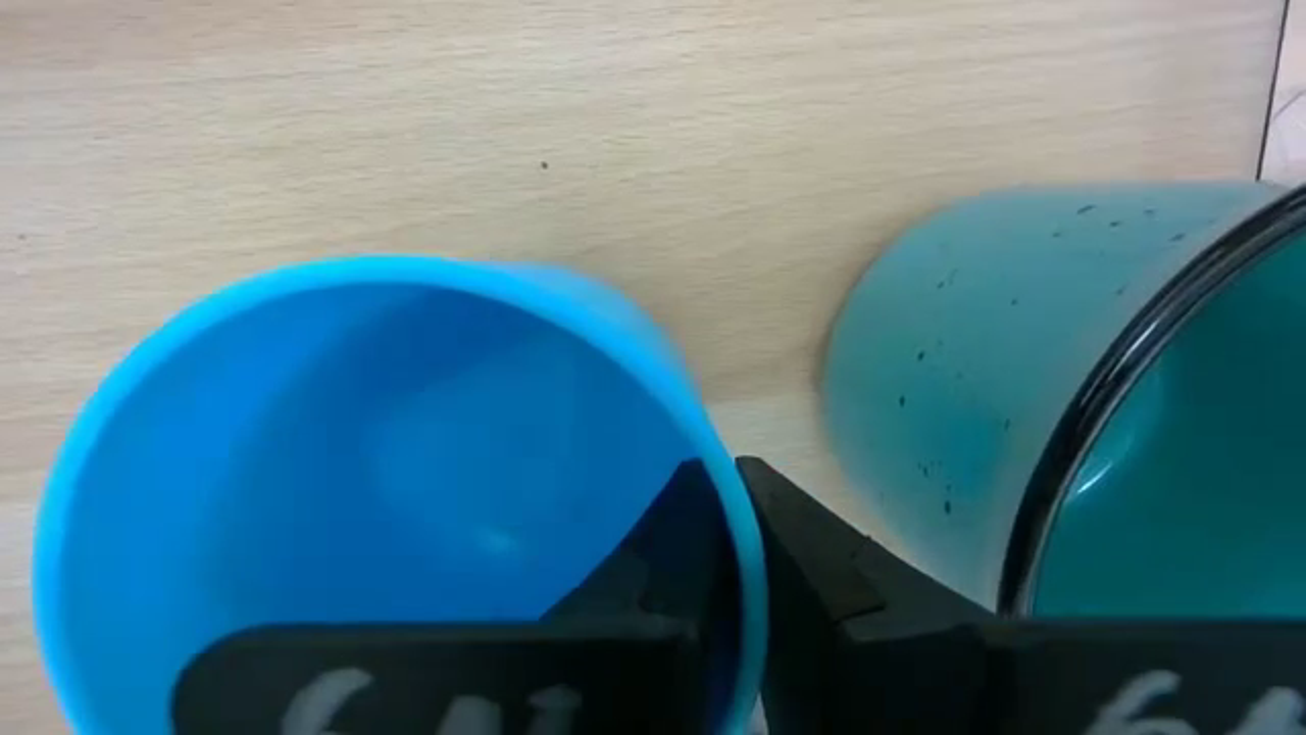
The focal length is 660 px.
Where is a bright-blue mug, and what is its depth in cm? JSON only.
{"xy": [378, 448], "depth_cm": 13.3}
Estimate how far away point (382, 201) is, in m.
0.151
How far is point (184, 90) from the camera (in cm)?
14.0
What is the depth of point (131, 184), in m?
0.143
